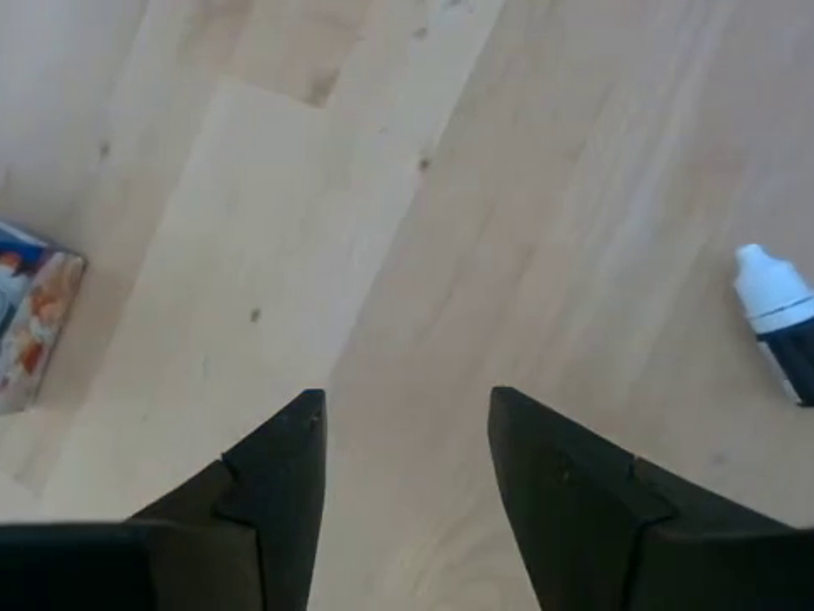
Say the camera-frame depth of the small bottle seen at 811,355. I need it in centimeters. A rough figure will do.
Around 15 centimeters.
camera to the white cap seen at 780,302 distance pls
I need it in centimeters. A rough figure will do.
Around 15 centimeters.
